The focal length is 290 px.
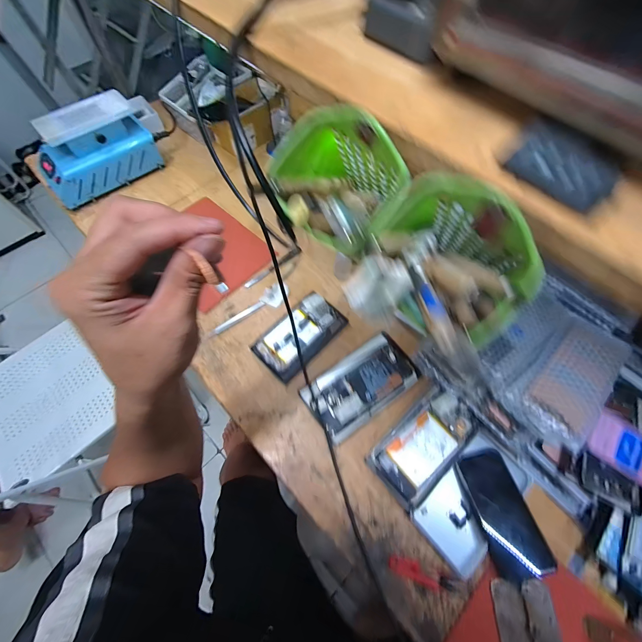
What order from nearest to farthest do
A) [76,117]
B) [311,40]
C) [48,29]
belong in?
[311,40] < [76,117] < [48,29]

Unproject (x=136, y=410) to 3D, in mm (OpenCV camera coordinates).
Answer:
(-133, 64, 211)

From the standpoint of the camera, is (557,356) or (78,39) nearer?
(557,356)

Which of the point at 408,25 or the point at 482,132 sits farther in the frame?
the point at 408,25

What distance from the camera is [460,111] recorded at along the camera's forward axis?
20.9 cm

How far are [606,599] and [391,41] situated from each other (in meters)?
0.70

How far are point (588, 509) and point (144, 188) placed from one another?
1056mm

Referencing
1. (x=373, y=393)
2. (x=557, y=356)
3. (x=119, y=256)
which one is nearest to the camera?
(x=119, y=256)

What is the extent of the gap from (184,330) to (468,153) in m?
0.21

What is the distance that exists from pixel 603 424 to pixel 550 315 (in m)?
0.16

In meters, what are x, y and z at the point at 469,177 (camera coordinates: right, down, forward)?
(0.094, -0.091, 0.186)

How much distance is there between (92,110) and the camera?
633 mm

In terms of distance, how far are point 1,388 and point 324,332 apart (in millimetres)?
868

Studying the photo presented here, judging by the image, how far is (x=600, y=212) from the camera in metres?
0.17

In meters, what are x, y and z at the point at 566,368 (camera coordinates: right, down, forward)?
(0.330, 0.064, 0.394)

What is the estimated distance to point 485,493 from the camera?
0.43m

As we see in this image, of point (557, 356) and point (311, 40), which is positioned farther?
point (557, 356)

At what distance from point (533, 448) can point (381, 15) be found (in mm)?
541

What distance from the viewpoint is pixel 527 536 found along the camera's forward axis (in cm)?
40.2

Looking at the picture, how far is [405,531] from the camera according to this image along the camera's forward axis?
1.395ft

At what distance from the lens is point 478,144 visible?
0.19 meters

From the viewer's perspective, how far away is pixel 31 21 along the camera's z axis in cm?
90.1

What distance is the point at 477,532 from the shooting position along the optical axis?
419 millimetres
